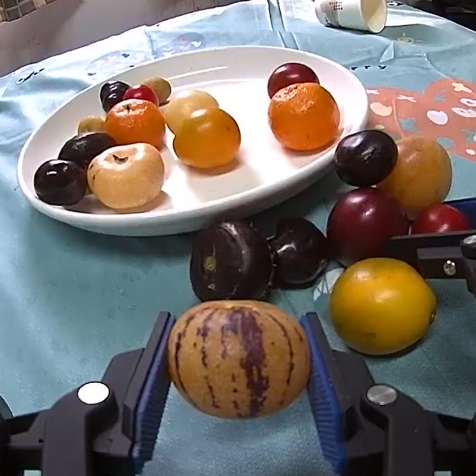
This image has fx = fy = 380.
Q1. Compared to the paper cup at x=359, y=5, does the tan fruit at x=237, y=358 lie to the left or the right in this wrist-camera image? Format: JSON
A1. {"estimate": "left"}

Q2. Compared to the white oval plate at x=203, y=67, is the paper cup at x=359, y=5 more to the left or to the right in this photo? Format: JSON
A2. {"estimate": "right"}

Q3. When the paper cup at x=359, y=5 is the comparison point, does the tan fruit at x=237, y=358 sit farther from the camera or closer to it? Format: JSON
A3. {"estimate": "closer"}

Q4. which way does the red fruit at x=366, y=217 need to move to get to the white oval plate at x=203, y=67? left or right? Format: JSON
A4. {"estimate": "left"}

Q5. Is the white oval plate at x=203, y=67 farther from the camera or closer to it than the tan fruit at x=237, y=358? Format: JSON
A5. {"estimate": "farther"}

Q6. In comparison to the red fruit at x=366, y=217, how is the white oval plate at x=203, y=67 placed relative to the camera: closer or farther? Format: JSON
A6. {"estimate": "farther"}

